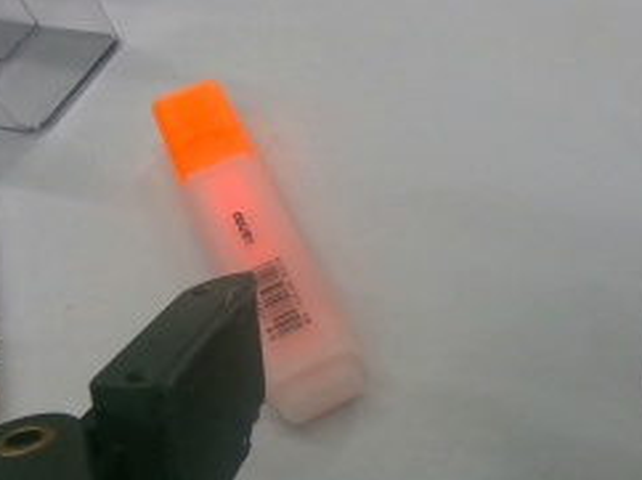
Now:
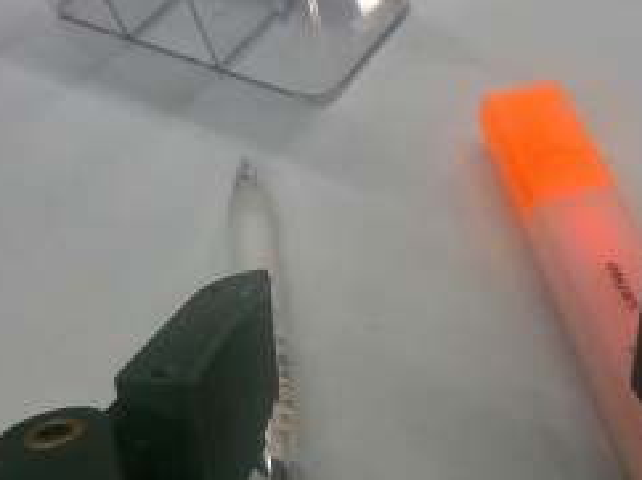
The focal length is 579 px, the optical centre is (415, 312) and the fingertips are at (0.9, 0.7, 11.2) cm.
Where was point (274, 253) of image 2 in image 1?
out of view
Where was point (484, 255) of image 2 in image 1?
[165, 232]
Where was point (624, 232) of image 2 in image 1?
[256, 187]
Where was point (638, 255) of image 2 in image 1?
[268, 204]
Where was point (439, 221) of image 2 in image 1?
[132, 211]
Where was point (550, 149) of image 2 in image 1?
[201, 134]
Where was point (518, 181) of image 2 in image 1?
[176, 163]
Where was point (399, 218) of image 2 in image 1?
[98, 215]
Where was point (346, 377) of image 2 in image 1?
[40, 349]
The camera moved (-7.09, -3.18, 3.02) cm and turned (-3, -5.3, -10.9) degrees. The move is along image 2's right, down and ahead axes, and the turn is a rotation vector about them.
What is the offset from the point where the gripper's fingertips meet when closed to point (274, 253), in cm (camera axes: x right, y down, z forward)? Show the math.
Same point in image 1: out of view, so can't triangulate
Depth ≈ 15.6 cm
Right of the camera = (x - centre x) * depth / focal length = (274 - 415) * 15.6 / 579 = -3.8 cm
Down from the camera = (y - centre y) * depth / focal length = (253 - 312) * 15.6 / 579 = -1.6 cm
From the fingertips = (right, down, depth) - fingertips = (-3.8, -1.6, 15.6) - (0.9, 0.7, 11.2) = (-4.7, -2.3, 4.4) cm
Between the fingers? no
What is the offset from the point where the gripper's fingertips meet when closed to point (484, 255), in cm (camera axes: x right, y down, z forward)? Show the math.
Same point in image 1: (165, 232)
Lens distortion: small
Without the rotation = (165, 232) rotated by (3, 5.3, 10.9) degrees = (245, 164)
Disparity in x = 245 - 484 = -239 px
Pixels from centre = 245 - 415 = -170 px
Depth = (focal length * move right - pixels from centre * move ahead) / disparity = (579 * (-7.09) - (-170) * 3.02) / (-239) = (-4105.11 - (-513.4)) / (-239) = -3591.71 / (-239) = 15.0 cm
Right of the camera = (x - centre x) * depth / focal length = (484 - 415) * 15.0 / 579 = 1.8 cm
Down from the camera = (y - centre y) * depth / focal length = (255 - 312) * 15.0 / 579 = -1.5 cm
From the fingertips = (right, down, depth) - fingertips = (1.8, -1.5, 15.0) - (0.9, 0.7, 11.2) = (0.9, -2.2, 3.8) cm
Between the fingers? no
